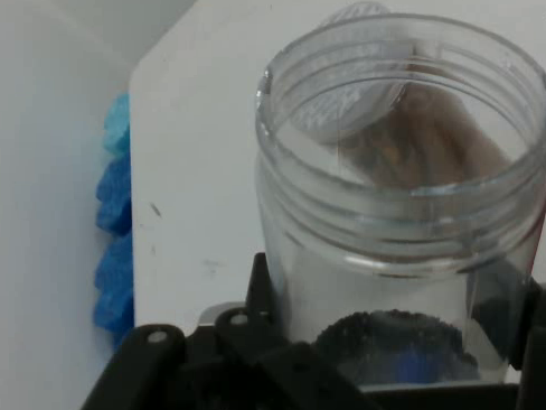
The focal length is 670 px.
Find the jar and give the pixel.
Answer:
(405, 192)

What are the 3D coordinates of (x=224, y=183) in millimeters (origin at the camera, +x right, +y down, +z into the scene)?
(-40, -18, 556)

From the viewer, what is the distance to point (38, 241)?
0.739 metres

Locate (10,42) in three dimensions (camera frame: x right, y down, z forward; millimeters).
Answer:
(-355, -221, 918)

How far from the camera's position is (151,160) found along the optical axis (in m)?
0.671

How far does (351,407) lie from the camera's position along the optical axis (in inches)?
4.03

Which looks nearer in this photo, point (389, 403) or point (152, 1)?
point (389, 403)

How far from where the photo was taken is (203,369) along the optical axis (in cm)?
13.8

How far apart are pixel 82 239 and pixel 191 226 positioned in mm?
281

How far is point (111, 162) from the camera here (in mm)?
861

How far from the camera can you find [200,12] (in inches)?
30.23

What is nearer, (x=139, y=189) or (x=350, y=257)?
(x=350, y=257)

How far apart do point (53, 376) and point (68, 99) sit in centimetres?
44.8

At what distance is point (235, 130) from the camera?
1.923ft

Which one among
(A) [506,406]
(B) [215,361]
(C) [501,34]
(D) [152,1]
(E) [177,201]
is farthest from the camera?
(D) [152,1]

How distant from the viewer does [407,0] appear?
1.652 feet

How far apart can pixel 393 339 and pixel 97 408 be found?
70 millimetres

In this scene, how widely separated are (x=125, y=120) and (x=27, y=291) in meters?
0.310

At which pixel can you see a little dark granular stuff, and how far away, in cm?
[388, 336], 15.6 cm
